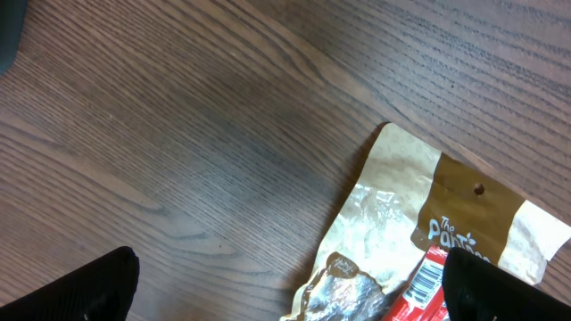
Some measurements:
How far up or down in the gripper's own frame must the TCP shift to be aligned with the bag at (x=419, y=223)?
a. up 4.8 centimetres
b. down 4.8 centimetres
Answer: b
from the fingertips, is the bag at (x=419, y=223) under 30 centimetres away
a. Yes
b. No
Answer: a
